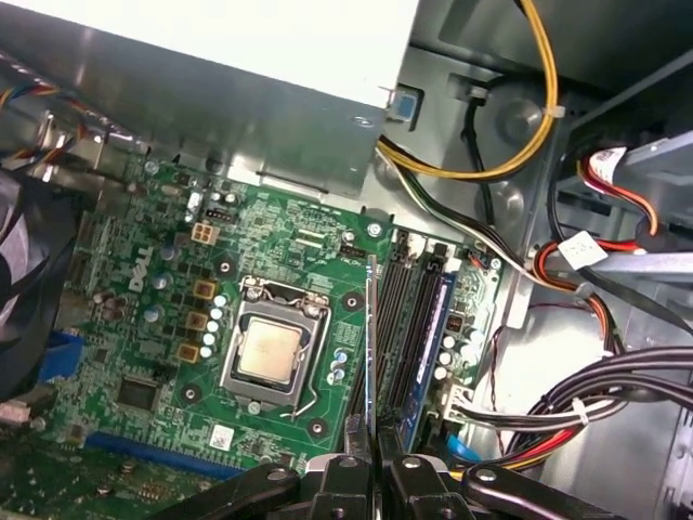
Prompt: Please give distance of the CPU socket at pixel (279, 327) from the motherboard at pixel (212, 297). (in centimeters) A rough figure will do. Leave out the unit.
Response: 4

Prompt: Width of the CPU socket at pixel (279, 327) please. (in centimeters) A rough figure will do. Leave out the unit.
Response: 5

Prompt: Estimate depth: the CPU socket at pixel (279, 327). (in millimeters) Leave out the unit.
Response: 240

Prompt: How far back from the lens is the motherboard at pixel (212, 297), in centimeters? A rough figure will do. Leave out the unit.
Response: 24

